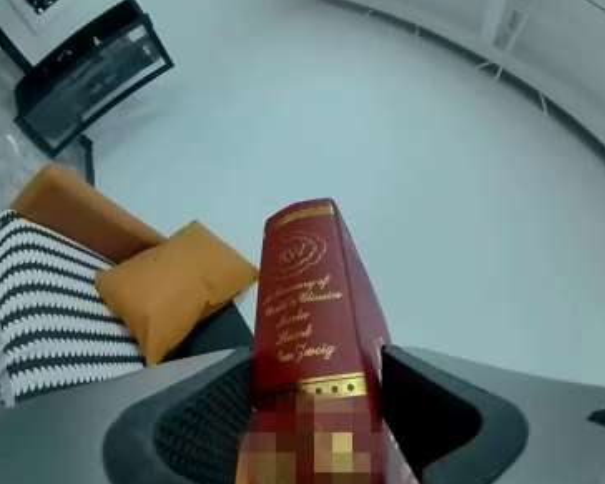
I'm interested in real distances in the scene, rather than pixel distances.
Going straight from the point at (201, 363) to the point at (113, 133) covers 90.0 inches.
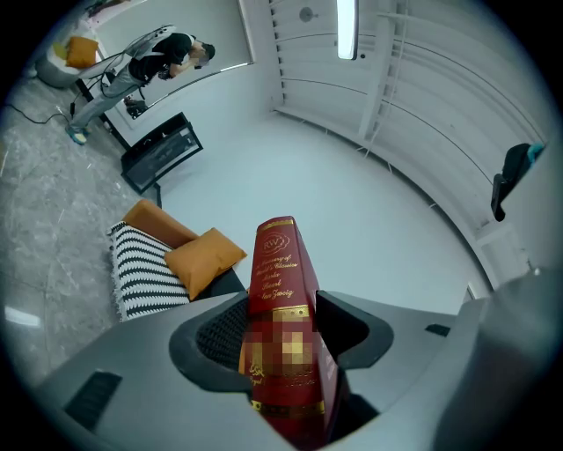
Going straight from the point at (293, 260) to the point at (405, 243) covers 55.7 inches.
